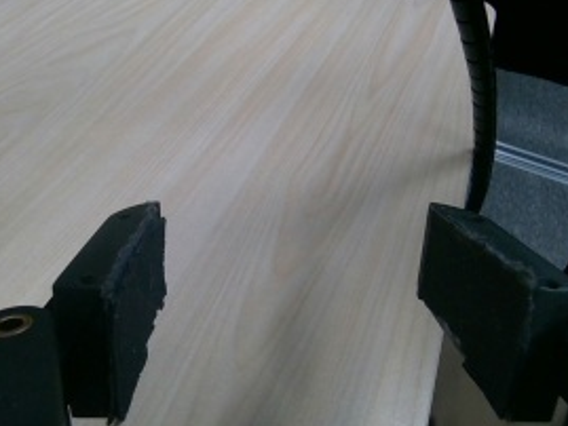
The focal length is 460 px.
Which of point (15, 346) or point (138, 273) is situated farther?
point (138, 273)

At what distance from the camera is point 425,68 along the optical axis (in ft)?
1.063

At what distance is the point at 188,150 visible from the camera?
0.783ft

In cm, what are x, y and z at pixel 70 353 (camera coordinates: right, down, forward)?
(-3.3, 2.2, 6.9)

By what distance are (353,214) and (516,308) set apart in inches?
5.90

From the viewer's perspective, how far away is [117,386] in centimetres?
7.1

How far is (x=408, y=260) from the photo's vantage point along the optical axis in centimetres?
21.0

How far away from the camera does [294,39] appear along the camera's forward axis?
0.329 m

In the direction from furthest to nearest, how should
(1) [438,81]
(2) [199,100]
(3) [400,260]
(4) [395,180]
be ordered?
(1) [438,81] > (2) [199,100] > (4) [395,180] > (3) [400,260]

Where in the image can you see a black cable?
[476, 70]

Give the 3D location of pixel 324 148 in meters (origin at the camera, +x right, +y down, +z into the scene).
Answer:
(0.022, -0.036, 0.254)

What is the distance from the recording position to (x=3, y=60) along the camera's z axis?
270 mm

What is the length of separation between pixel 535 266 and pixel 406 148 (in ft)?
0.634

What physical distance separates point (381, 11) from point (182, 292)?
0.301m

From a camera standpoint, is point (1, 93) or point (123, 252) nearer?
point (123, 252)

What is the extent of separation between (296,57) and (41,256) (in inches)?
8.24

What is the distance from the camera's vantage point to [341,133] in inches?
10.39

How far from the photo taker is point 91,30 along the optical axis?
304 millimetres
